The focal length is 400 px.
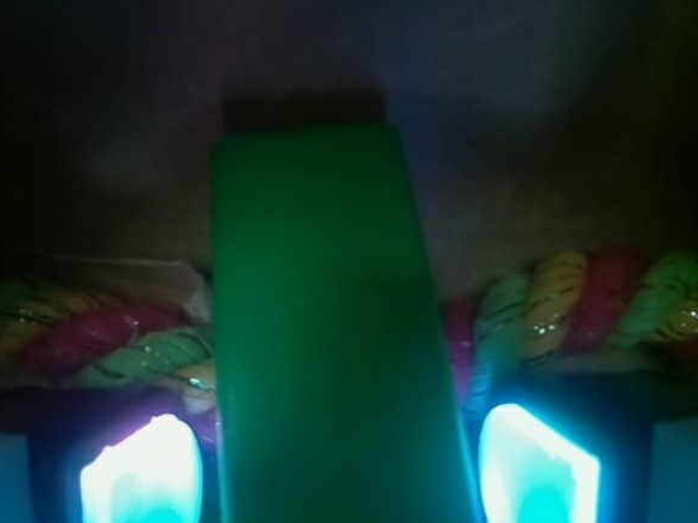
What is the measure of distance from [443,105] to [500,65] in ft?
0.036

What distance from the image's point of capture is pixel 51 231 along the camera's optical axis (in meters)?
0.070

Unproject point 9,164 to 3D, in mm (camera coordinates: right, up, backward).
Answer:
(-62, 18, -65)

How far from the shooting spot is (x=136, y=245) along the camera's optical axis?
72mm

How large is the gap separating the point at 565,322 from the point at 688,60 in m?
0.052

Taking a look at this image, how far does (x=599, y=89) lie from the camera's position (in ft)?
0.230

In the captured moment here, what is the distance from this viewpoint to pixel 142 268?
7.1cm

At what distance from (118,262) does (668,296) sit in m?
0.101

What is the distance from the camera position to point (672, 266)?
0.232ft

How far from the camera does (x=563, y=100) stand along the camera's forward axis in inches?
2.79

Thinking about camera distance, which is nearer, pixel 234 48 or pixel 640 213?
pixel 234 48

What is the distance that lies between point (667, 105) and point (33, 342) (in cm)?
12.1

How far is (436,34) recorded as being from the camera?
0.063 m

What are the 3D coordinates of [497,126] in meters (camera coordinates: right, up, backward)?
(0.027, 0.024, -0.073)

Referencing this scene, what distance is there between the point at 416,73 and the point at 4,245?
8.4 cm

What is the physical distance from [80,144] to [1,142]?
0.015 m

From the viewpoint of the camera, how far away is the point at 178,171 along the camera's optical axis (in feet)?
0.230

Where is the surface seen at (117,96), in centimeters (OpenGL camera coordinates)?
(-3.9, 2.8, -6.3)

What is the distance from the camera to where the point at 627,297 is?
0.070m
